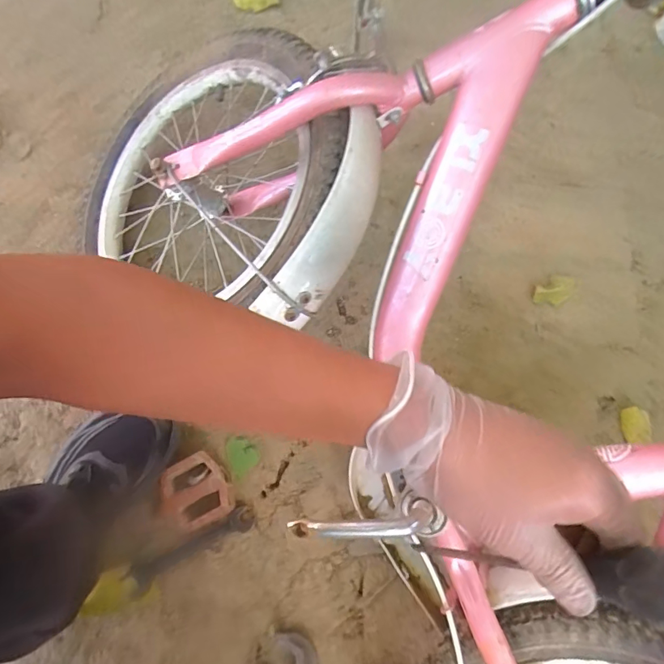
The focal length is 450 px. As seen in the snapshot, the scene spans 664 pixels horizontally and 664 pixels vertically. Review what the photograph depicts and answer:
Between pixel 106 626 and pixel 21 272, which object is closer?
pixel 21 272

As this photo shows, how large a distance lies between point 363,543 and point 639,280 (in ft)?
1.640

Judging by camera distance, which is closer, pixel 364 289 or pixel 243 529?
pixel 243 529

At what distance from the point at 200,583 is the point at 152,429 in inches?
7.31

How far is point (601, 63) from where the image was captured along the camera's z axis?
702mm

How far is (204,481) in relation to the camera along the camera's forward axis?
20.05 inches

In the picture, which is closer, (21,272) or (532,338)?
(21,272)

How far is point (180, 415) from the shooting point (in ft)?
0.809

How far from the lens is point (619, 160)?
2.121ft

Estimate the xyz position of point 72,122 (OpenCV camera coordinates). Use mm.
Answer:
(-386, -313, 669)

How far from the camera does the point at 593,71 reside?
69.7 centimetres

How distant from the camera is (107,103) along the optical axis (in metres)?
0.673

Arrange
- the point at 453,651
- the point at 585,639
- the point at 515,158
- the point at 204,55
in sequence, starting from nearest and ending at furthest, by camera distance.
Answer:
the point at 585,639, the point at 453,651, the point at 204,55, the point at 515,158

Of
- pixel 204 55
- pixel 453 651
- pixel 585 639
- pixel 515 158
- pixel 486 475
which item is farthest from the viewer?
pixel 515 158

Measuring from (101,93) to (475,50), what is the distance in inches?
22.18

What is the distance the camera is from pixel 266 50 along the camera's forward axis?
20.01 inches

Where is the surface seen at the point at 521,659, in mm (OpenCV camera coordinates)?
(157, 272, 373)

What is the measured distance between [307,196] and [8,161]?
528 millimetres

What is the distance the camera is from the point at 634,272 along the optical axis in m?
0.608

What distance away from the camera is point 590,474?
203mm

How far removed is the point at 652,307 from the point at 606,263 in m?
0.082

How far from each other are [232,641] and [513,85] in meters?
0.609

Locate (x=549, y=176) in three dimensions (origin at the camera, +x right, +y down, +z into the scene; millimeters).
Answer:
(314, -224, 648)
